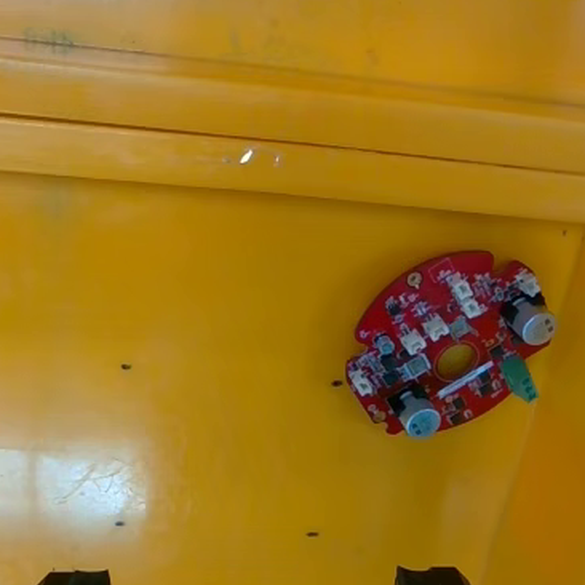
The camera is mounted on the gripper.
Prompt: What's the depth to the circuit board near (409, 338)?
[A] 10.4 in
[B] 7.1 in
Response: A

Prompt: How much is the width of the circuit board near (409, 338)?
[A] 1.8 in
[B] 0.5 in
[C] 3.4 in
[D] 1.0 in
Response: C

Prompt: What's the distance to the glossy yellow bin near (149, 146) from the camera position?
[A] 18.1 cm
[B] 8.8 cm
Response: A

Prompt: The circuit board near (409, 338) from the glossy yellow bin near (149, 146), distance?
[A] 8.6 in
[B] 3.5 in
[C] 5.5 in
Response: C

